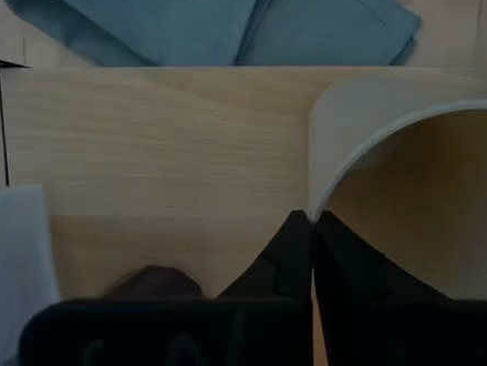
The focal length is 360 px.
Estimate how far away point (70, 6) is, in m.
0.215
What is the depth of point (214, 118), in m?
0.204
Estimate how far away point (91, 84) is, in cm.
19.9
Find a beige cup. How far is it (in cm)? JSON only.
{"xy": [452, 178], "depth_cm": 15.1}
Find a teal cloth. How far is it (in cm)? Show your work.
Location: (134, 16)
Opposite edges: (19, 16), (416, 16)
Apparent size = 416 - 19 = 397 px
Actual size: about 25.2 cm
Distance = focal length * actual size / apparent size = 360 * 25.2 / 397 = 22.9 cm
